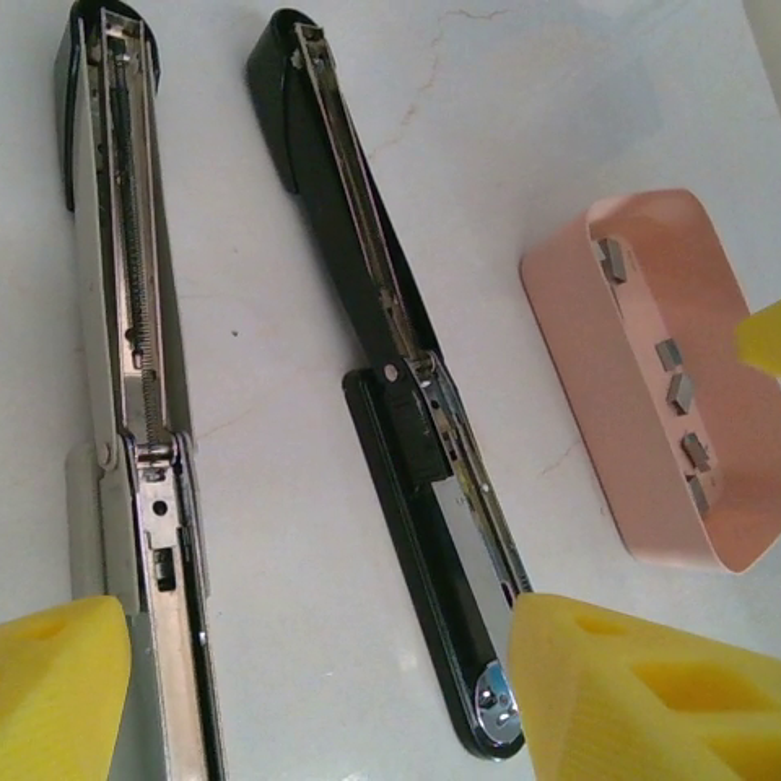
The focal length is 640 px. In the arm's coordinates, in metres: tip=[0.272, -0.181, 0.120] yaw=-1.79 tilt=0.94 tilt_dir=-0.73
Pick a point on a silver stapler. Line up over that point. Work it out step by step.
Silver stapler: pixel (129, 407)
Spot straight below the gripper: (143, 622)
Offset right in the image ≈ -0.008 m
Offset up in the image ≈ 0.054 m
Image right, in the arm's axes = (cos(yaw), sin(yaw)) = (cos(-1.79), sin(-1.79)) = (-0.217, -0.976)
Image up, in the arm's axes = (-sin(yaw), cos(yaw)) = (0.976, -0.217)
Move = offset right × image right + offset up × image up = -0.008 × (-0.217, -0.976) + 0.054 × (0.976, -0.217) = (0.054, -0.004) m
Target = tip + move = (0.272, -0.181) + (0.054, -0.004) = (0.326, -0.185) m
Length of the move = √(0.054² + (-0.004)²) = 0.054 m
Lined up already (within 0.02 m)? 0.054 ≥ 0.02, so no
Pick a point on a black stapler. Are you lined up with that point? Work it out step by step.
Black stapler: pixel (383, 375)
Spot straight below the gripper: (143, 622)
Offset right in the image ≈ 0.084 m
Offset up in the image ≈ 0.082 m
Image right, in the arm's axes = (cos(yaw), sin(yaw)) = (cos(-1.79), sin(-1.79)) = (-0.217, -0.976)
Image up, in the arm's axes = (-sin(yaw), cos(yaw)) = (0.976, -0.217)
Move = offset right × image right + offset up × image up = 0.084 × (-0.217, -0.976) + 0.082 × (0.976, -0.217) = (0.062, -0.100) m
Target = tip + move = (0.272, -0.181) + (0.062, -0.100) = (0.334, -0.281) m
Length of the move = √(0.062² + (-0.100)²) = 0.118 m
Lined up (within 0.02 m)? 0.118 ≥ 0.02, so no
